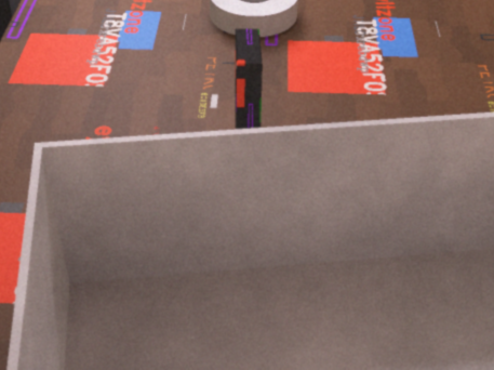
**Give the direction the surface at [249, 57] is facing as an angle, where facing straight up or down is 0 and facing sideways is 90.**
About 1°.

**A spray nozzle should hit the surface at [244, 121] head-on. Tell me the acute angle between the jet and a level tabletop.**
About 0°.

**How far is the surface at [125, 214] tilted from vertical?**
About 0°.

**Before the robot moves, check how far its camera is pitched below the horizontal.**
About 42°.

